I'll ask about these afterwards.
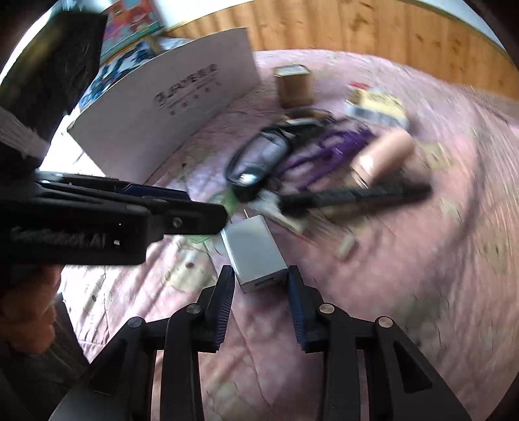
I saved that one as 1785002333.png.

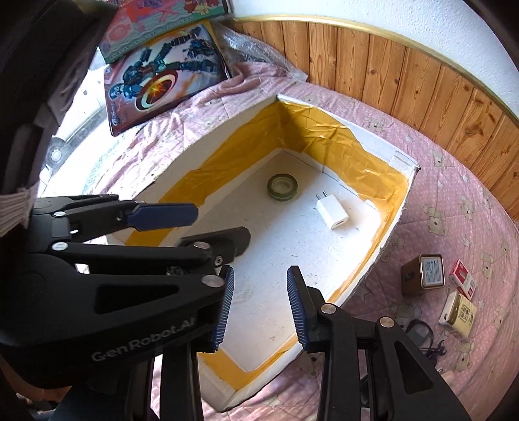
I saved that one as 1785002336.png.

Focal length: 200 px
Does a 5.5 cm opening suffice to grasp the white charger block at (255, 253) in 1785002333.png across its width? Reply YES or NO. YES
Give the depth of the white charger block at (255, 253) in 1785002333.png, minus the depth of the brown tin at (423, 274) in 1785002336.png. -5.8 cm
